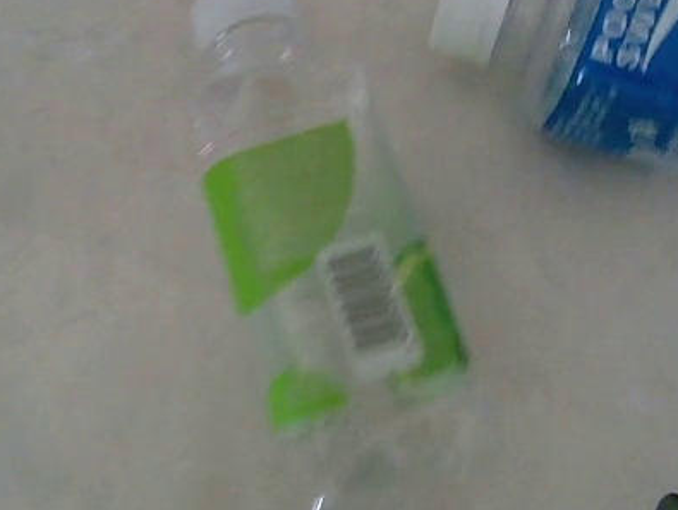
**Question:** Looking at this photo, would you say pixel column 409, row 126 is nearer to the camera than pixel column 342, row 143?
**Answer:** no

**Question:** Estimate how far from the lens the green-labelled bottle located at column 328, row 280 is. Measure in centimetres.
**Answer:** roughly 16.7 centimeters

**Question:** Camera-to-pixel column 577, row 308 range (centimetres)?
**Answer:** roughly 22.6 centimeters

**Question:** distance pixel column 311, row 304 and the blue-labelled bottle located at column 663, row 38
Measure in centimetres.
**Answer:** roughly 11.7 centimeters

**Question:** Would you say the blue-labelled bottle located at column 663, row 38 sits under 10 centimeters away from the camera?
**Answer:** no

